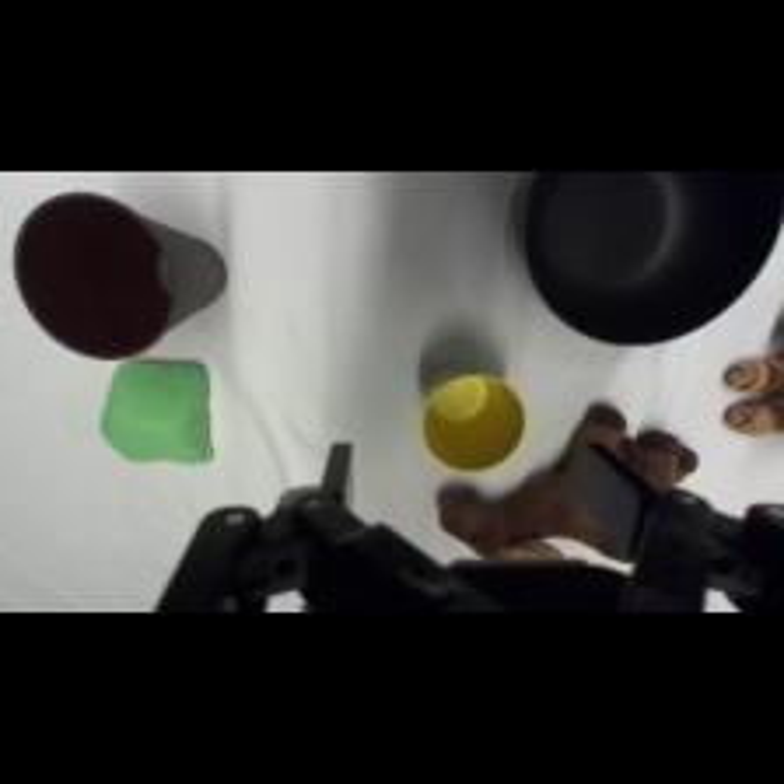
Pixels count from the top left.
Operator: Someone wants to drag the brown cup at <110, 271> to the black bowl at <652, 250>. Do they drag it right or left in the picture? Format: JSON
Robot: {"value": "right"}
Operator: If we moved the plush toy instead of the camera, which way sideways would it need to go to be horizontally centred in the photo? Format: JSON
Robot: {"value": "left"}
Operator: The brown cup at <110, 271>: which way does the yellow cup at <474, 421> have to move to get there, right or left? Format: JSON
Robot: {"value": "left"}
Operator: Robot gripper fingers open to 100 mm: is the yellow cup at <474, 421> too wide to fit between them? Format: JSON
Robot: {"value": false}
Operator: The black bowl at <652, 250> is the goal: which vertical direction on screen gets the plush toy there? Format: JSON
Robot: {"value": "up"}
